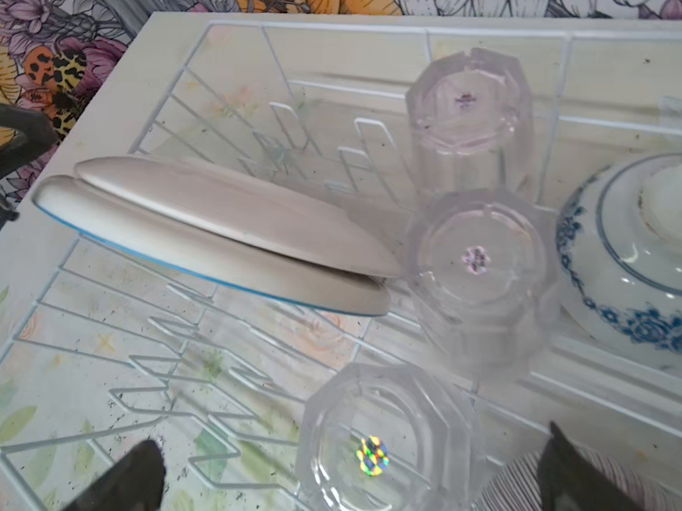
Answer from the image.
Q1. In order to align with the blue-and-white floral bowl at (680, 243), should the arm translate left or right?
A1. The blue-and-white floral bowl at (680, 243)? right.

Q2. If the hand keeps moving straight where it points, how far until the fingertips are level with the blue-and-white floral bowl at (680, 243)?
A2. Roughly 9.2 centimeters ahead of the tips.

